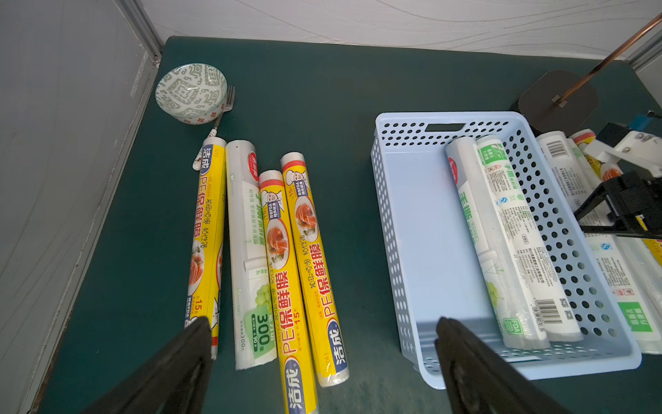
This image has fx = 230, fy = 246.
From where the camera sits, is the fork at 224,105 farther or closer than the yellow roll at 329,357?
farther
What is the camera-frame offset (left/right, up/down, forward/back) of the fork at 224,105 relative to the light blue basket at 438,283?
13.9 inches to the left, 10.9 inches up, 3.0 inches forward
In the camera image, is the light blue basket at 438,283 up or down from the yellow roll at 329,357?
up
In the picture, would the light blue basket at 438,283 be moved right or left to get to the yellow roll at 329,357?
left
